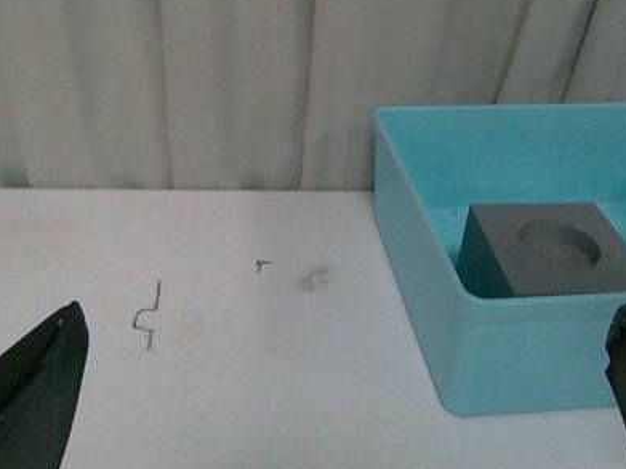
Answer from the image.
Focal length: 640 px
Prompt: How far is it, along the gripper's heading, from the fingertips to the box at (421, 266)?
Response: 25.4 centimetres

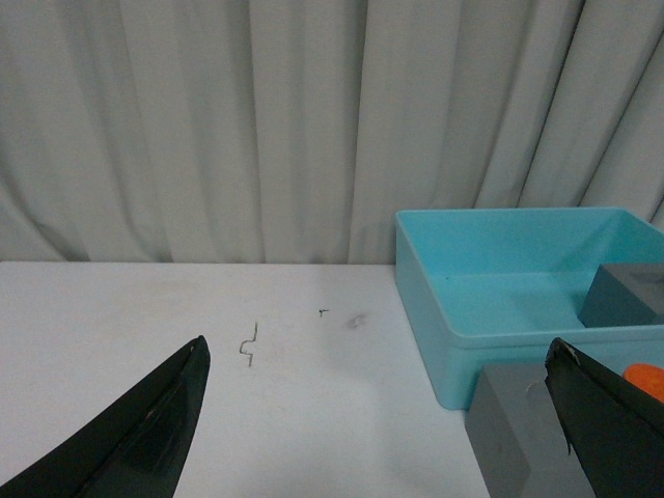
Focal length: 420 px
Prompt: How far is it, along the gripper's heading, from the fingertips to the small orange cylinder at (645, 377)?
Response: 15.5 centimetres

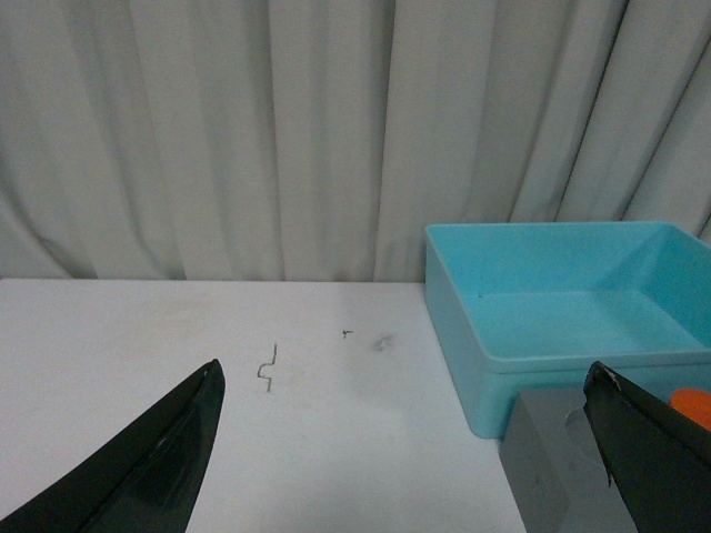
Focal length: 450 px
Prompt: How far is it, along the gripper's heading, from the fingertips to the round-recess cube at (550, 468)?
Response: 10.5 centimetres

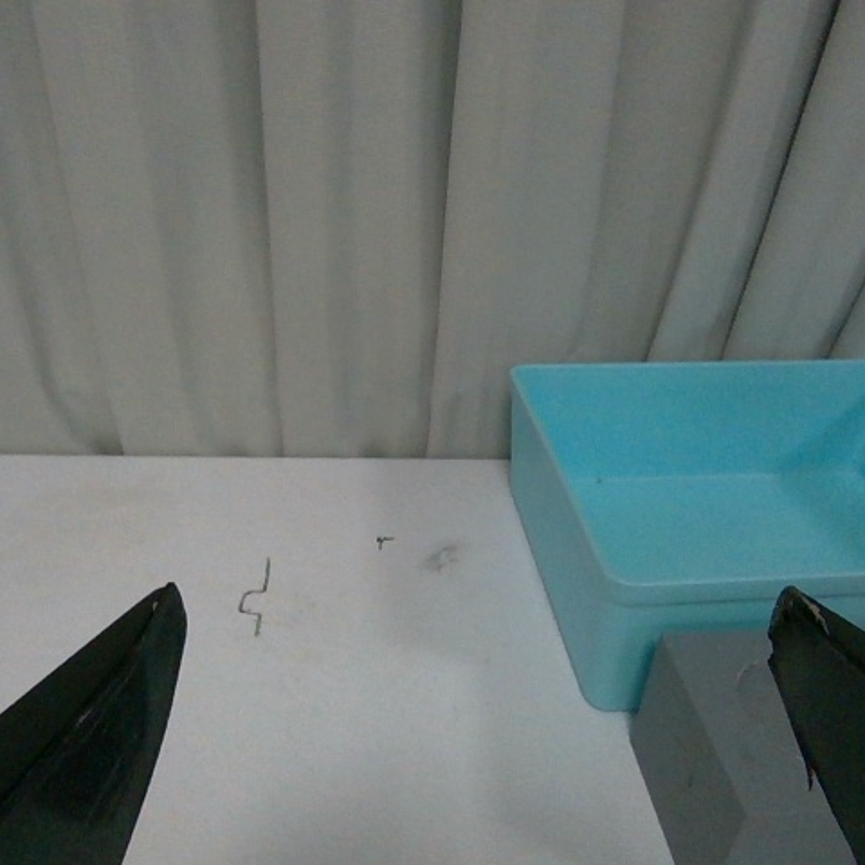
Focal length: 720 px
Prompt: How far is it, along the gripper's heading, from the fingertips to the round-recess cube at (714, 748)?
Response: 10.7 centimetres

